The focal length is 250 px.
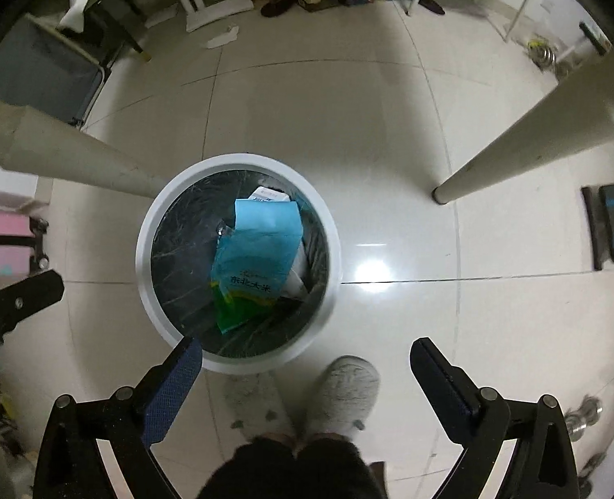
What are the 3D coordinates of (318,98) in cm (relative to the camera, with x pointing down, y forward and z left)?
(-31.2, 45.6, -2.4)

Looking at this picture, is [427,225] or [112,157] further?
[427,225]

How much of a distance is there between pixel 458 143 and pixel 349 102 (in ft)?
0.80

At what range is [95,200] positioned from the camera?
1.575 ft

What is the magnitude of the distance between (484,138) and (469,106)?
90 millimetres

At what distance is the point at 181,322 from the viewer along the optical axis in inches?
11.00

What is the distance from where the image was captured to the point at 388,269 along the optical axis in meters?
0.43

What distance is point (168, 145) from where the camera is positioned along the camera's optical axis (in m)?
0.47

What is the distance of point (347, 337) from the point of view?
1.421 feet

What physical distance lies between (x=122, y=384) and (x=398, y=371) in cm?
66.6

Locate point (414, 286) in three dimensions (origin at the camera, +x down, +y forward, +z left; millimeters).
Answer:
(66, 430, -196)

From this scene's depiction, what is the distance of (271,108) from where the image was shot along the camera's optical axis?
46.1cm

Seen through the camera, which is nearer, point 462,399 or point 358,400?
point 462,399

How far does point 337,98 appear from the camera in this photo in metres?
0.45

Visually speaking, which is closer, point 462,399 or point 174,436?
point 462,399

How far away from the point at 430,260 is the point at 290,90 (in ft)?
1.46

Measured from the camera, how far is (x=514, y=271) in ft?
1.37
